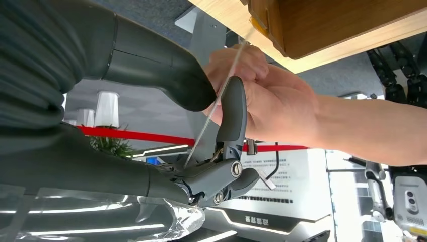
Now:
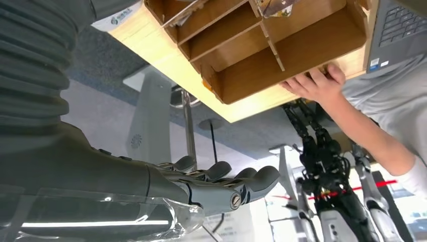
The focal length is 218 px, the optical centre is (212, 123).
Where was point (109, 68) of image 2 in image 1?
[159, 8]
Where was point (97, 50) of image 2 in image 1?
out of view
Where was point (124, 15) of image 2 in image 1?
out of view
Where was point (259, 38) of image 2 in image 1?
out of view
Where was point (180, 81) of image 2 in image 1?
[225, 19]
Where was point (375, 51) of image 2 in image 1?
out of view
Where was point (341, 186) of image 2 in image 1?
out of view
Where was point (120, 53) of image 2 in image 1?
out of view
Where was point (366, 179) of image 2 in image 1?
out of view
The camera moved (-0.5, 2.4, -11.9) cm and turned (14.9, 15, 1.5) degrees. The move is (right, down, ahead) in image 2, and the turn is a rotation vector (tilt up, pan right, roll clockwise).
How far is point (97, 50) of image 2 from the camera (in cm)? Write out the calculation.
Match in image 1: out of view, so can't triangulate
Depth by eye ≈ 147.9 cm
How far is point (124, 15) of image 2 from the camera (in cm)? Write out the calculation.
Match in image 1: out of view, so can't triangulate
Depth by eye ≈ 29.6 cm
